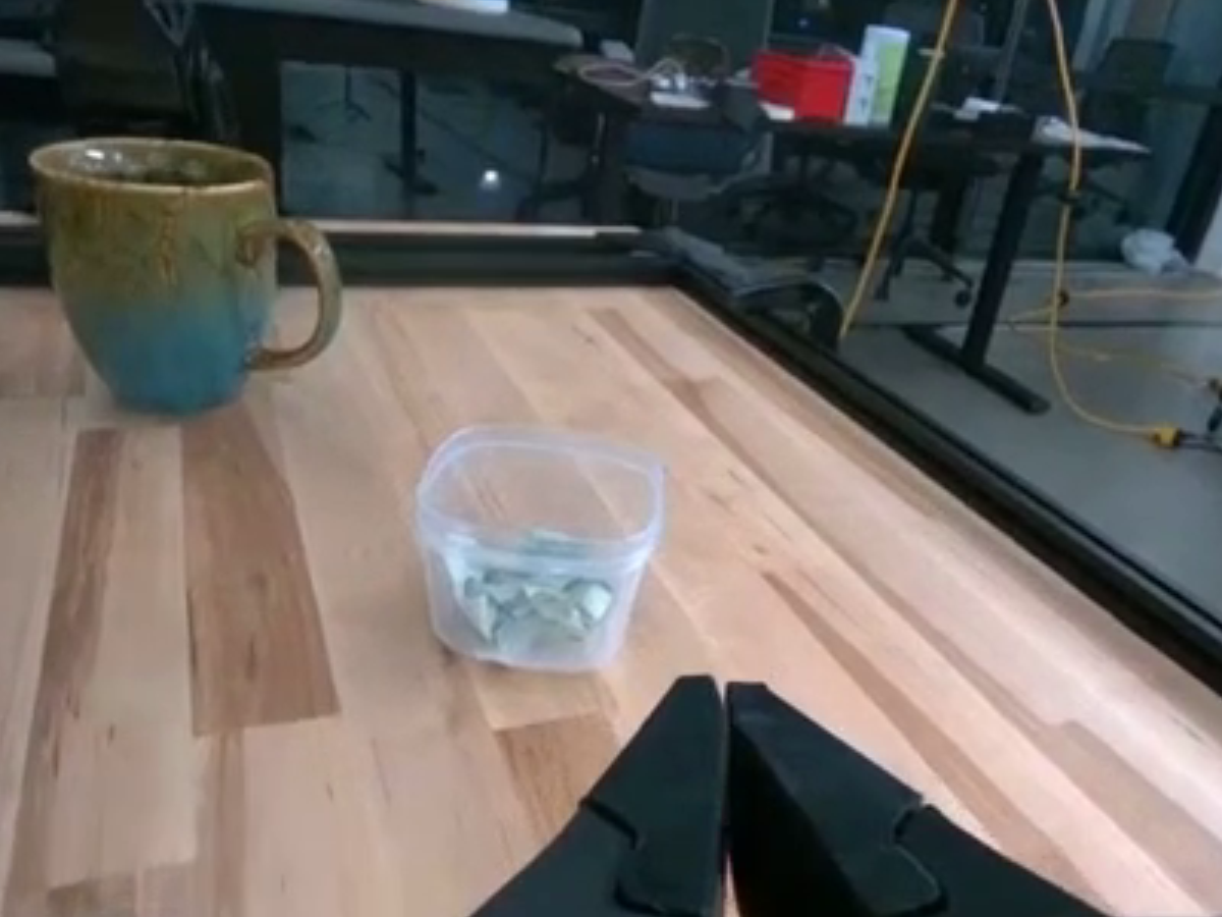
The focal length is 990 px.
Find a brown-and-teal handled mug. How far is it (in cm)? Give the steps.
Position in the image: (157, 206)
Opposite edges: (57, 290), (324, 241)
Size in pixels = √((324 − 57)² + (290 − 241)²) = 271 px
Real size ≈ 12.0 cm
Depth = focal length × real size / size in pixels = 990 × 12.0 / 271 = 43.8 cm
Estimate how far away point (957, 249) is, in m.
3.877
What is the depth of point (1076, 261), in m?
4.572
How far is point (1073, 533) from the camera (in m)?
0.457
